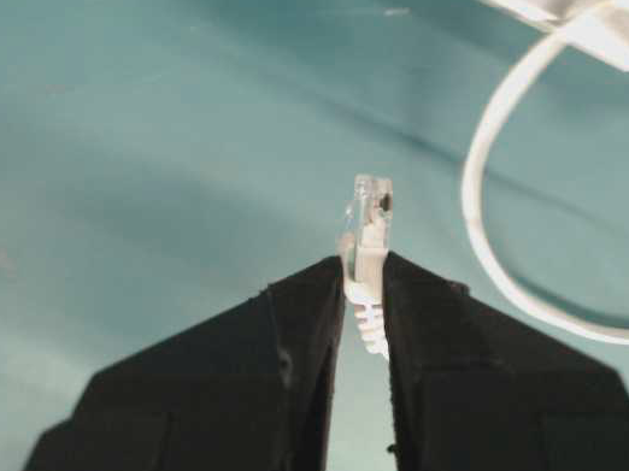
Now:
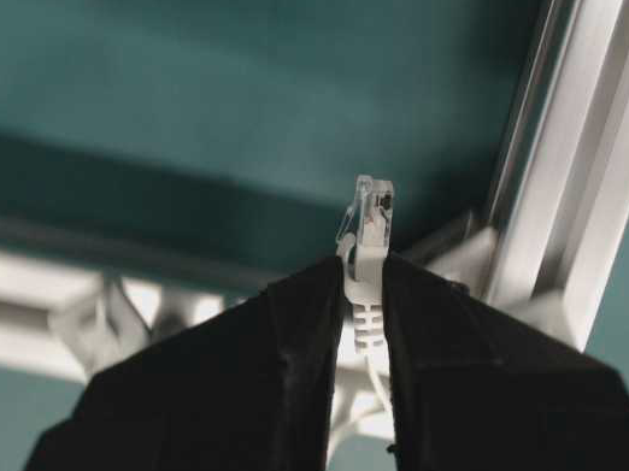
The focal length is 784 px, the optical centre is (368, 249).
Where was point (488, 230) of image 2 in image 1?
out of view
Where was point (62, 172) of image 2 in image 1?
out of view
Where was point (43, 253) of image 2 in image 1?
out of view
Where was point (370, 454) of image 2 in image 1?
[533, 144]
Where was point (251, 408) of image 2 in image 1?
on the gripper
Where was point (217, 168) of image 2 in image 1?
out of view
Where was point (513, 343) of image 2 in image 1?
on the gripper
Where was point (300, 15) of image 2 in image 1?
out of view
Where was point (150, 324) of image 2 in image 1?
out of view
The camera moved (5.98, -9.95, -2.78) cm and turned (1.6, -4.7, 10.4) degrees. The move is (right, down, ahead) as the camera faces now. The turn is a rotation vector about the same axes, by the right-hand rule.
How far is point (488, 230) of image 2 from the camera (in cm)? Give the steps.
Match in image 1: out of view, so can't triangulate
Depth by eye ≈ 20.5 cm
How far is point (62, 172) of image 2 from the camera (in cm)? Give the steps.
Match in image 1: out of view, so can't triangulate
Depth by eye ≈ 21.9 cm
